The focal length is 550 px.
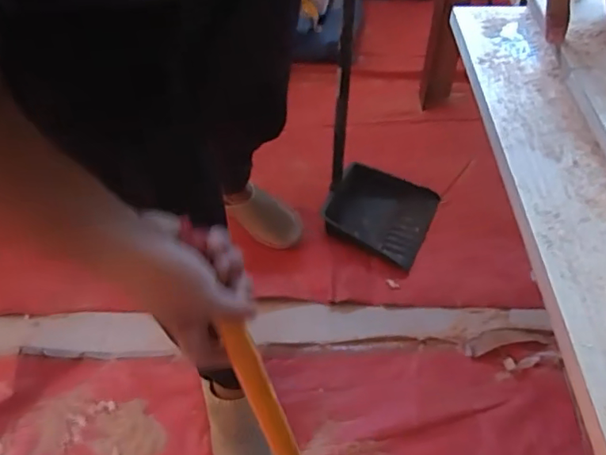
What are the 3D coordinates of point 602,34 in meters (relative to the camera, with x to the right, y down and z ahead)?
(0.307, -0.197, 0.561)

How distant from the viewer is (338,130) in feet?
4.306

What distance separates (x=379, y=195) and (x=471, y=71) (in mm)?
986

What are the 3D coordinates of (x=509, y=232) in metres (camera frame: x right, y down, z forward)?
(0.579, 0.015, 1.513)

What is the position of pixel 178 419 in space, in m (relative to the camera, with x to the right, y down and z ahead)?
(-0.257, 0.400, 1.133)

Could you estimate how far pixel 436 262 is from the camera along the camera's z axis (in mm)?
1475

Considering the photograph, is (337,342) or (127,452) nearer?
(127,452)

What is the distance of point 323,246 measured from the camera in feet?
4.575

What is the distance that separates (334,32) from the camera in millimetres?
1746

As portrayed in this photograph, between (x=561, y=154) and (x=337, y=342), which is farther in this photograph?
(x=337, y=342)

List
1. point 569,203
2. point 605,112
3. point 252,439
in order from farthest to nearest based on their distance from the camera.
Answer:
point 252,439
point 605,112
point 569,203

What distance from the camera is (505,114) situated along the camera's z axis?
1.680 ft

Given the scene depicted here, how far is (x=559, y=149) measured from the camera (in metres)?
0.483

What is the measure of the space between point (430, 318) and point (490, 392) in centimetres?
21.4

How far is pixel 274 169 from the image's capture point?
1577 mm

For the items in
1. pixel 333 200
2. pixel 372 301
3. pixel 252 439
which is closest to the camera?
pixel 252 439

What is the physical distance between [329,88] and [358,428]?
91.4 cm

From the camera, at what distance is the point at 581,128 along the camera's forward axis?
0.497 m

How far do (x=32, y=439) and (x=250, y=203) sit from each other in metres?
0.676

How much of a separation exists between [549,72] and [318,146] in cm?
99.1

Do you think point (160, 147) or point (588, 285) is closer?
point (588, 285)

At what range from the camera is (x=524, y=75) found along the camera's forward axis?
554 millimetres

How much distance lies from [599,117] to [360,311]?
0.878m
